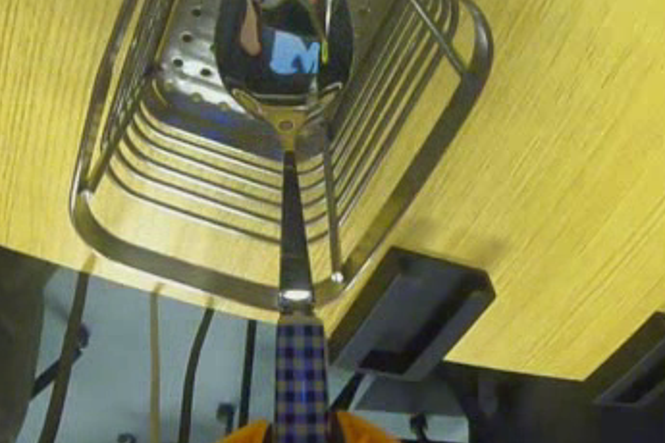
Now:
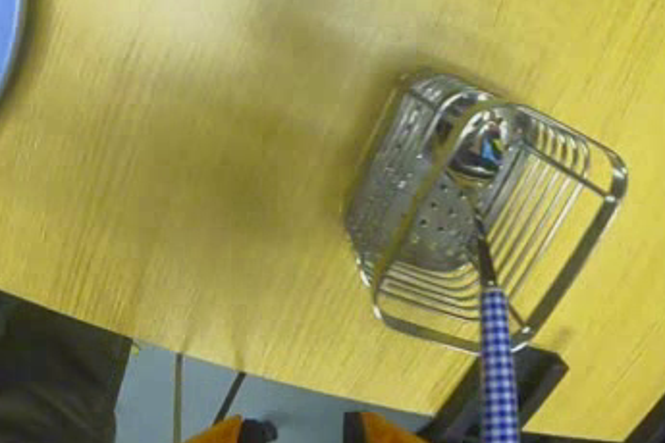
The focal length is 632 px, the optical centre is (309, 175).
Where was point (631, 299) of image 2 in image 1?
[588, 210]
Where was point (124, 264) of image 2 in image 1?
out of view
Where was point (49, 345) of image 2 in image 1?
out of view
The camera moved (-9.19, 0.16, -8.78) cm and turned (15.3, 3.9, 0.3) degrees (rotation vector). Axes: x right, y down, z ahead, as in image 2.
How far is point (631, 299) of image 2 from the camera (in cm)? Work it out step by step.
In image 1: (588, 210)
Lens distortion: too large to triangulate
Depth by eye ≈ 36.1 cm
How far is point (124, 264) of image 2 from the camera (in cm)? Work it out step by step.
In image 1: out of view, so can't triangulate
Depth by eye ≈ 32.1 cm
